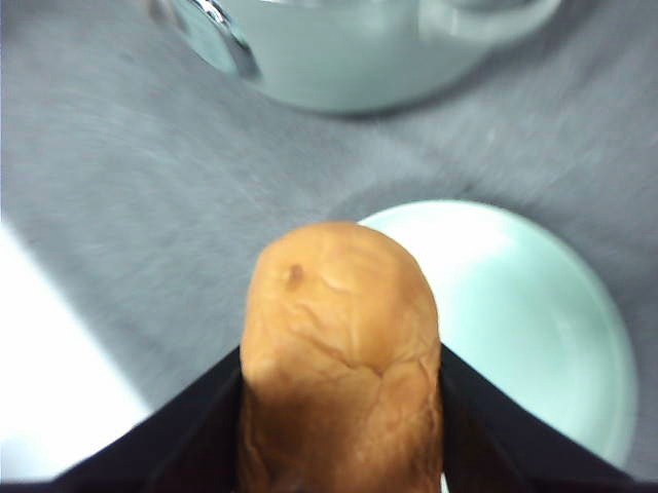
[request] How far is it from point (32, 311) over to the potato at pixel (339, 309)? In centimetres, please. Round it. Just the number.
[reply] 32
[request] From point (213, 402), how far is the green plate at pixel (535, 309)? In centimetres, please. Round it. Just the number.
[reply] 25
